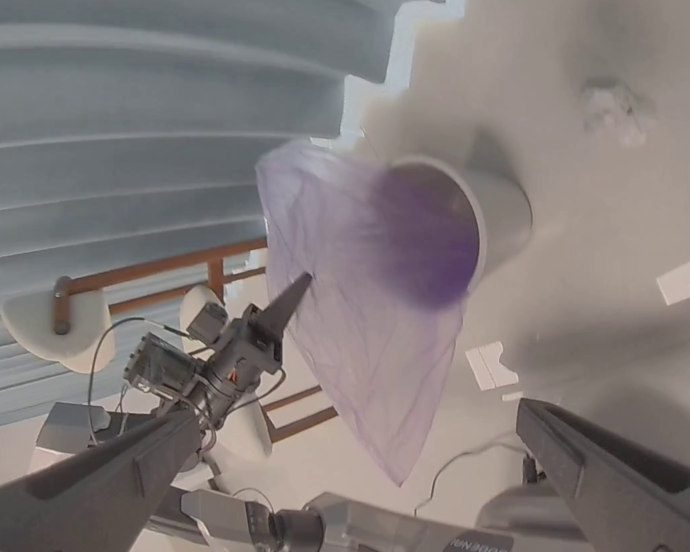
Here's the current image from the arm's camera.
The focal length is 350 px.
### Find the distance between point 313,237 and the camera. [inches] Round it. Digits only.
16

### is point 214,398 further away than 10 inches from cam
(Y/N)
Y.

### Tell me if point 580,236 is farther away than point 226,110. (Y/N)
N.

### is point 479,199 nearer to camera compared to point 234,64
(Y/N)
Y.

